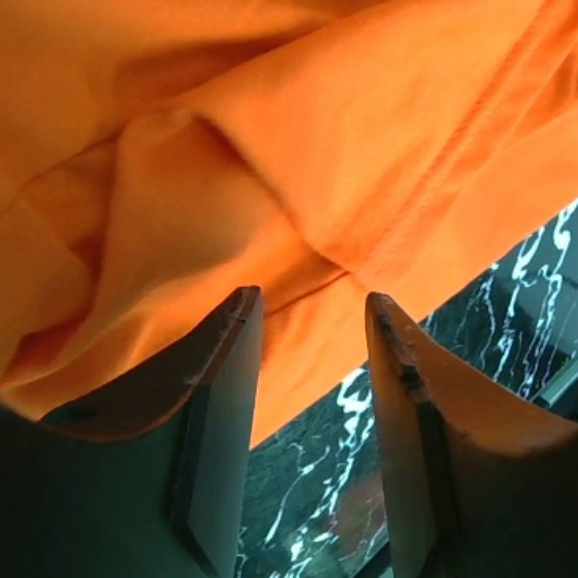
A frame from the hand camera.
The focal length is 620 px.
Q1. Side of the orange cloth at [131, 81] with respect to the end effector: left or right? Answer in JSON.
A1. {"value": "left"}

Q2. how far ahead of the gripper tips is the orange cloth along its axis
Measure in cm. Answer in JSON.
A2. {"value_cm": 1.8}

